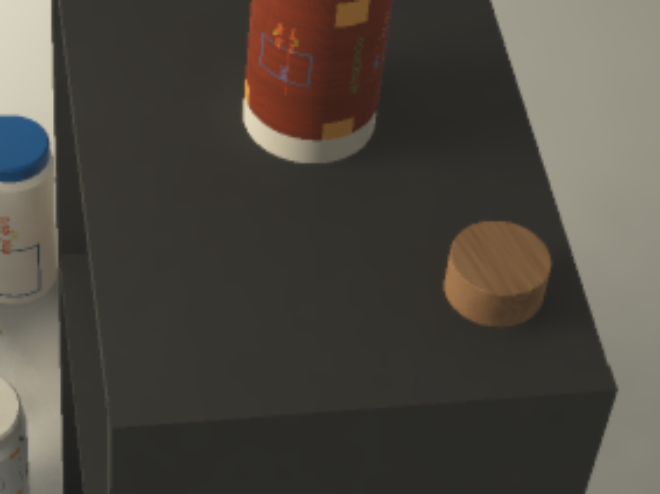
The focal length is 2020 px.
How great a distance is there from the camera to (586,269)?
63.61 inches

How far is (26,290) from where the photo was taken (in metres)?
1.523

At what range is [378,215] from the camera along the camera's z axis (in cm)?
92.4

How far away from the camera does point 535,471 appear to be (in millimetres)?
901

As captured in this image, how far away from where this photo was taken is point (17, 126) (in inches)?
57.43

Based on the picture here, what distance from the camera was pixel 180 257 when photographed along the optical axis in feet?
2.940
